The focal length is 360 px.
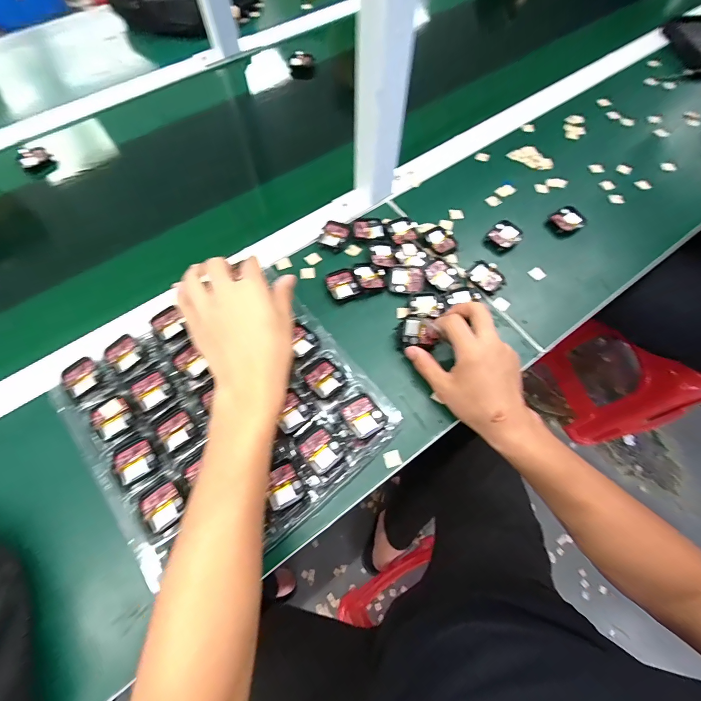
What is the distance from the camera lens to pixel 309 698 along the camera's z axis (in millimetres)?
448

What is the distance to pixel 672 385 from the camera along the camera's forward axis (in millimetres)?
845

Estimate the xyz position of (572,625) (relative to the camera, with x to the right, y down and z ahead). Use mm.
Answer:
(248, 308, 398)

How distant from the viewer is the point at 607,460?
1128 millimetres

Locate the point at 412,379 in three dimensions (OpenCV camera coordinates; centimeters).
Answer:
(7.2, 3.4, 41.2)

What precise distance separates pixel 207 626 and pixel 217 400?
5.98 inches

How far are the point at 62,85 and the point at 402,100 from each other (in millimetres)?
803

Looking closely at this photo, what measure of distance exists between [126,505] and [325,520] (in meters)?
0.188

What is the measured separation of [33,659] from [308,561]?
2.469 feet

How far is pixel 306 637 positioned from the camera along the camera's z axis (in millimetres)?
489

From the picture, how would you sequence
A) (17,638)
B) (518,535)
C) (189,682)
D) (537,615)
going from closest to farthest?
1. (189,682)
2. (17,638)
3. (537,615)
4. (518,535)

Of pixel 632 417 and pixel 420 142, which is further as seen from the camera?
pixel 420 142

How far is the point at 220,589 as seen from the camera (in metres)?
0.238

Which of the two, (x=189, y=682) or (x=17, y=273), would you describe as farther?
(x=17, y=273)

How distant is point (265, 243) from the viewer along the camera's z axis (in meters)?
0.474

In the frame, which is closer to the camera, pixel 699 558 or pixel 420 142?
pixel 699 558

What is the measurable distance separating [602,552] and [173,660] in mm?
379

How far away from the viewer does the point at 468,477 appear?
23.67 inches

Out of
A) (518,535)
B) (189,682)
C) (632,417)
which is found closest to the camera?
(189,682)

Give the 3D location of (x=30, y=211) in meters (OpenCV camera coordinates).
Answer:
(-0.870, -0.379, 0.968)

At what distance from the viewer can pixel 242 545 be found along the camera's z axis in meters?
0.255

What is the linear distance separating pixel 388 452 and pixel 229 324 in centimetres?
20.8

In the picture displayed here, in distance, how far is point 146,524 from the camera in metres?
0.325
